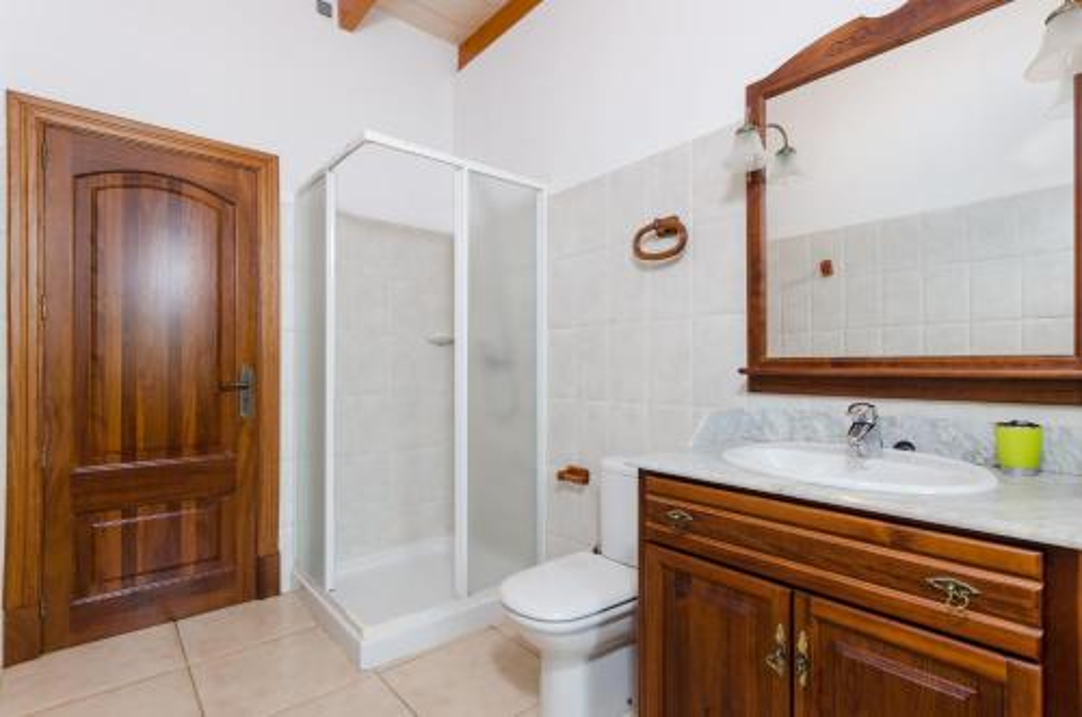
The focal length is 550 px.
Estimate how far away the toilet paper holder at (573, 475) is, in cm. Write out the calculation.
Edges: (556, 472), (590, 478)
Real size ≈ 14.1 cm
Size in the image = √((590 - 556)² + (478 - 472)²) = 35 px
Depth = focal length · real size / size in the image = 550 · 14.1 / 35 = 221.6 cm
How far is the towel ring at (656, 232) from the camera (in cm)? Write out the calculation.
Edges: (631, 240), (688, 240)
Real size ≈ 19.9 cm
Size in the image = 688 - 631 = 57 px
Depth = focal length · real size / size in the image = 550 · 19.9 / 57 = 192.0 cm
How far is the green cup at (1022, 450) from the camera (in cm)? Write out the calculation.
Edges: (1019, 420), (1019, 473)
Real size ≈ 11.2 cm
Size in the image = 473 - 420 = 53 px
Depth = focal length · real size / size in the image = 550 · 11.2 / 53 = 116.2 cm
